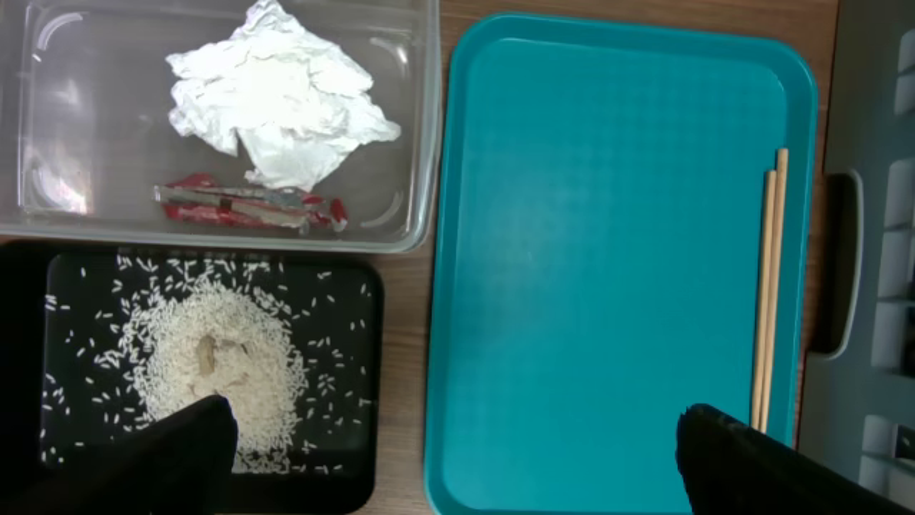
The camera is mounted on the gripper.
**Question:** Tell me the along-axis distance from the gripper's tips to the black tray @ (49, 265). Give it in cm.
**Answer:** 23.9 centimeters

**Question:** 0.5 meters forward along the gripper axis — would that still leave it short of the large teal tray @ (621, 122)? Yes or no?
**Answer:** no

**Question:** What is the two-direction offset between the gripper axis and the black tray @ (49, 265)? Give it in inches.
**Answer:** left: 12.2 inches, down: 3.4 inches

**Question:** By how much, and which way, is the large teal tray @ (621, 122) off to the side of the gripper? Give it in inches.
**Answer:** right: 5.3 inches

